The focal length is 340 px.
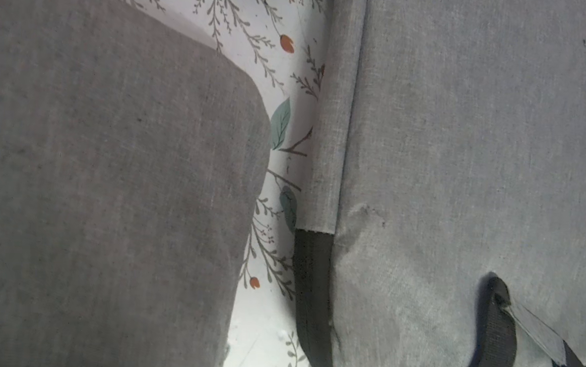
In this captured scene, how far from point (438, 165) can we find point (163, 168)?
14.0 cm

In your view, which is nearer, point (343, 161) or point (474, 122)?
point (343, 161)

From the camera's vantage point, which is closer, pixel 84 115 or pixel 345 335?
pixel 84 115

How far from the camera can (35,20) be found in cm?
8.7

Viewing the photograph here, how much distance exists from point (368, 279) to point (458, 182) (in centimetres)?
8.2

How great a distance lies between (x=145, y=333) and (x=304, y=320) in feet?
0.22

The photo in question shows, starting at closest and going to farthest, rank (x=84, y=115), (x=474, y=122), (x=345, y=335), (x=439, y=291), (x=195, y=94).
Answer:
(x=84, y=115)
(x=195, y=94)
(x=345, y=335)
(x=439, y=291)
(x=474, y=122)

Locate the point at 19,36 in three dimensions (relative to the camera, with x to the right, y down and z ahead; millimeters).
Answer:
(-78, -40, 84)

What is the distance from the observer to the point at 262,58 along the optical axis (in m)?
0.16

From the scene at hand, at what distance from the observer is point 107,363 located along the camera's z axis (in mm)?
91

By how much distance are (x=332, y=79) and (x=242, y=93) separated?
0.142 ft

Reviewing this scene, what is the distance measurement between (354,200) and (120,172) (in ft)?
0.31

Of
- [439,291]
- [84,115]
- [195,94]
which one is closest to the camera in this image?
[84,115]

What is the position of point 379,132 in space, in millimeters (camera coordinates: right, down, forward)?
(34, -20, 161)

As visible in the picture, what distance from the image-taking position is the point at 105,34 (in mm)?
100

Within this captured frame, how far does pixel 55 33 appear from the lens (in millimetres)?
90

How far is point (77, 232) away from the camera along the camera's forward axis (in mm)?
89

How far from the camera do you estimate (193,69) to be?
12.0 cm

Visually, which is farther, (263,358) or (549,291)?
(549,291)

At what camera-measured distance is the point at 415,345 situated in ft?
0.59

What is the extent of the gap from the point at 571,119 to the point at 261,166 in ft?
0.82

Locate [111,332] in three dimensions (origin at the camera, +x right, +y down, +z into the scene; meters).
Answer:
(-0.056, 0.044, 0.093)

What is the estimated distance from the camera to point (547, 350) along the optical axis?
293 mm
